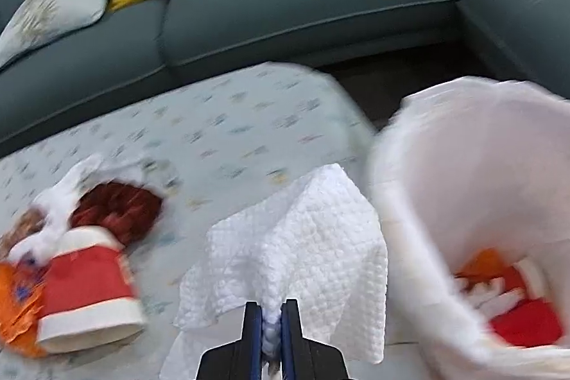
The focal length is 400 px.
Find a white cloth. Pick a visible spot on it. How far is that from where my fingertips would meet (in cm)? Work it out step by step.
Where the fingertips would meet: at (275, 327), depth: about 12.9 cm
White cloth: at (310, 244), depth: about 13.6 cm
Forward = object depth - fingertip depth = 13.6 - 12.9 = 0.7 cm
Right of the fingertips: about 1.2 cm
Down from the fingertips: about -2.7 cm
Total distance = sqrt(forward^2 + right^2 + down^2) = sqrt(0.7^2 + 1.2^2 + (-2.7)^2) = 3.0 cm
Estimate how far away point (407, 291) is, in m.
0.21
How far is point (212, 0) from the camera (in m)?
0.77
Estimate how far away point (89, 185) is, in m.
0.37
